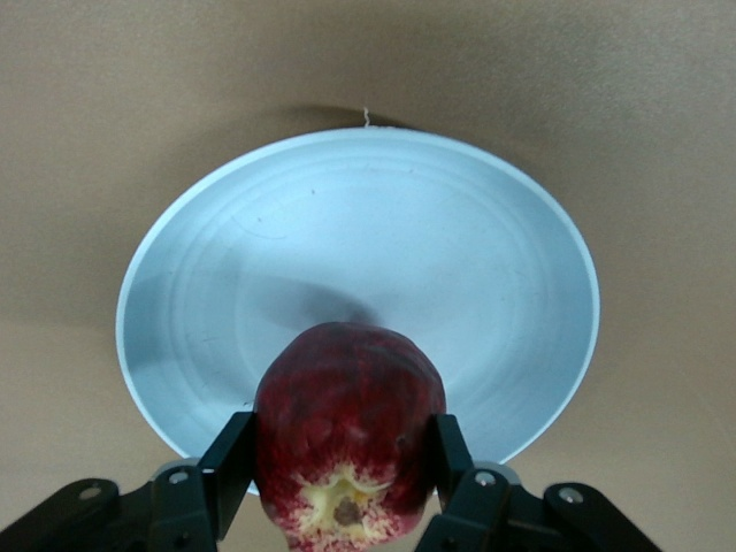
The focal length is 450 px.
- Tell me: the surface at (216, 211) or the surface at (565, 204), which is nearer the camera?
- The surface at (216, 211).
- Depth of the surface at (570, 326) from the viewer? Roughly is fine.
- Approximately 0.20 m.
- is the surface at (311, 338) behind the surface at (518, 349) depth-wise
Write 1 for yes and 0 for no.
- 0
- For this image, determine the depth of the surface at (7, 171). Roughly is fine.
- Approximately 0.16 m.
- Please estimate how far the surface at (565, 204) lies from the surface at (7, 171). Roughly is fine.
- Approximately 0.22 m.
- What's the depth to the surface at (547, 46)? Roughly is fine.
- Approximately 0.16 m.
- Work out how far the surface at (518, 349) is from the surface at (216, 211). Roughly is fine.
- Approximately 0.15 m.
